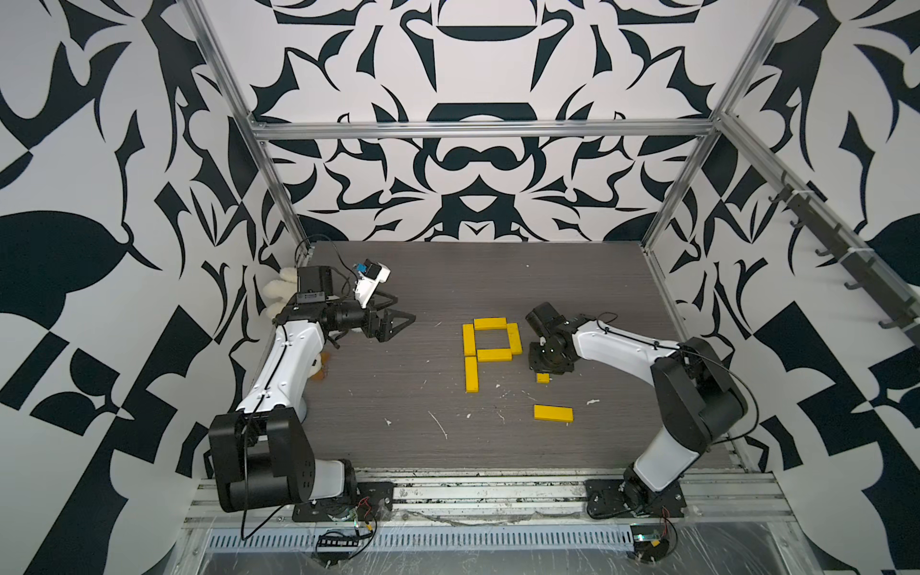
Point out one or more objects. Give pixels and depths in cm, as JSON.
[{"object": "aluminium rail front", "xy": [727, 500], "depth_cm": 77.4}, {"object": "aluminium horizontal frame bar", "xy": [334, 129], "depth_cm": 94.4}, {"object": "aluminium left frame post", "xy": [203, 34], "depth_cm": 76.1}, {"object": "aluminium corner frame post", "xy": [765, 40], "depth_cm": 77.8}]
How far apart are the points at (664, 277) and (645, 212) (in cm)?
22.7
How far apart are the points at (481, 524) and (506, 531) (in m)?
0.051
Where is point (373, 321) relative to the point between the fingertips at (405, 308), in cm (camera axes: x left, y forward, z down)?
5.1, -8.6, 1.8
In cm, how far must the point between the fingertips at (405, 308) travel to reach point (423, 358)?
22.1
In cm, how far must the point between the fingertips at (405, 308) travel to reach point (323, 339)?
22.4
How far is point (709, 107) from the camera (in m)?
0.926
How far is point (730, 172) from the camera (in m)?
0.895
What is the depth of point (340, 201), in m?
1.140
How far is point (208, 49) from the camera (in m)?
0.785
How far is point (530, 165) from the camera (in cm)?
104.7
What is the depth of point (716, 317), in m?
0.964
